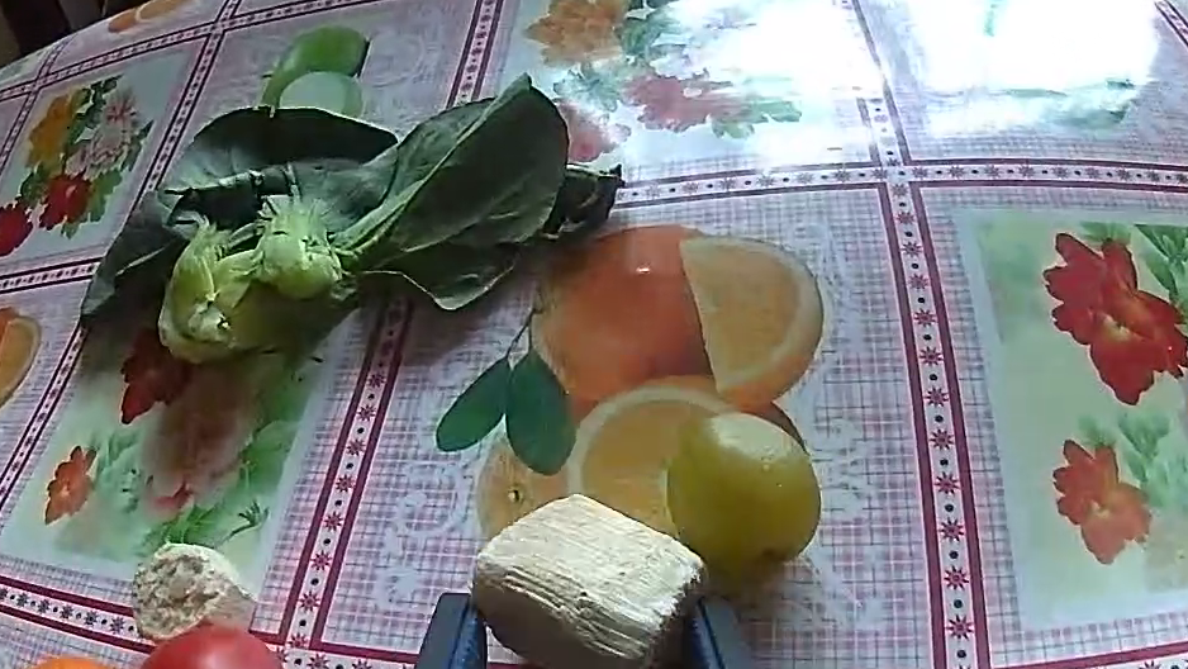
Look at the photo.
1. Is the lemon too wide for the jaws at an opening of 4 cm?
Nope
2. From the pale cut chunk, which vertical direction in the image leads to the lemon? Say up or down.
up
